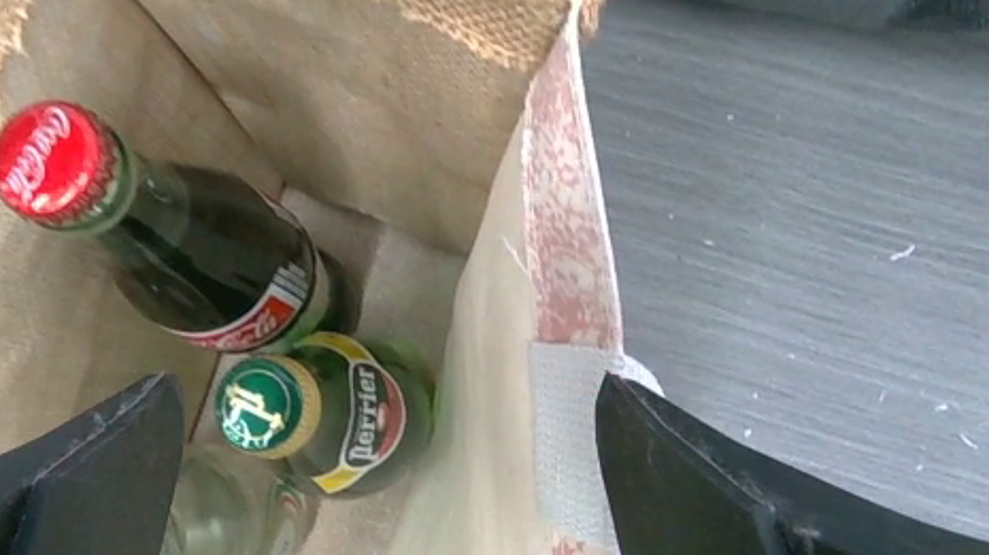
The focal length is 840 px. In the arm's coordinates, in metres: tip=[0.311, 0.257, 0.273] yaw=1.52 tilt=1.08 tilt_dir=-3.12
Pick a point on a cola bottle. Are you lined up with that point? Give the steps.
Cola bottle: at (186, 254)
Going straight down, the gripper lands at: (452, 436)
Offset right in the picture ≈ -0.065 m
Offset up in the picture ≈ 0.046 m
Picture right, in the arm's axes = (cos(yaw), sin(yaw)) = (cos(1.52), sin(1.52)) = (0.051, 0.999)
Picture up, in the arm's axes = (-sin(yaw), cos(yaw)) = (-0.999, 0.051)
Move = offset right × picture right + offset up × picture up = -0.065 × (0.051, 0.999) + 0.046 × (-0.999, 0.051) = (-0.049, -0.063) m
Goal = tip + move = (0.311, 0.257) + (-0.049, -0.063) = (0.262, 0.194) m
Length of the move = √((-0.049)² + (-0.063)²) = 0.080 m
Lined up (within 0.02 m)? 0.080 ≥ 0.02, so no
